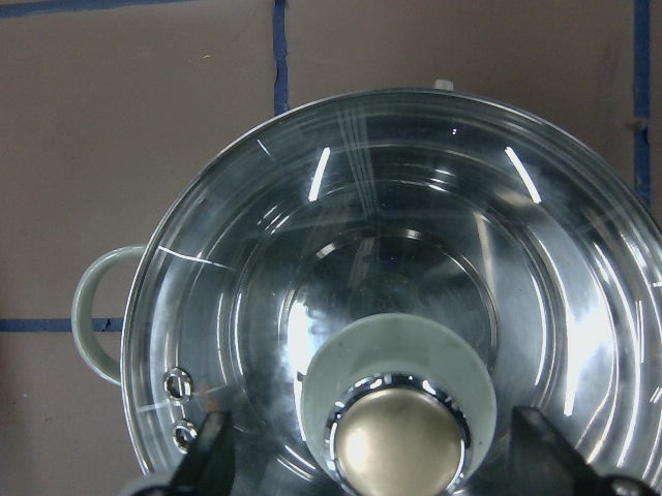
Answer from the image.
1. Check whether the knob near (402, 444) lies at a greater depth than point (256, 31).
No
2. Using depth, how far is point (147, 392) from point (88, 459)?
21cm
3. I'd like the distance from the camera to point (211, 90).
34cm
